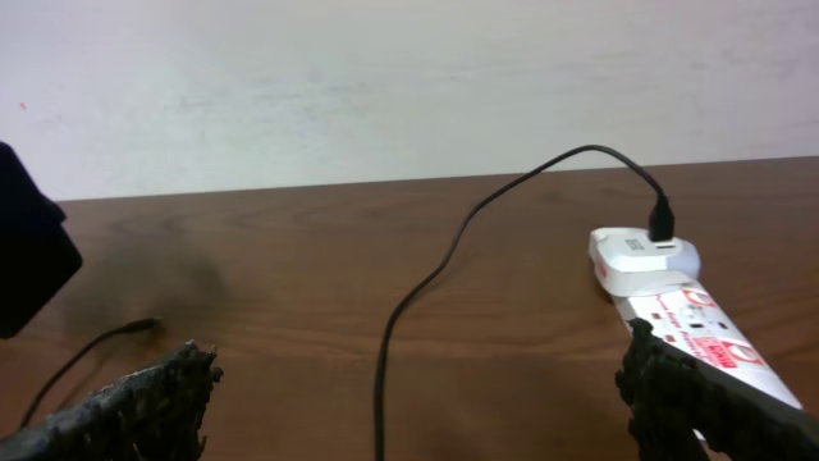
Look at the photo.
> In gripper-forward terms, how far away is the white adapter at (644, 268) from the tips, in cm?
~20.2 cm
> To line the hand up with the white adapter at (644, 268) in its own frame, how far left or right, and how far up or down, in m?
right: 0.180 m; down: 0.087 m
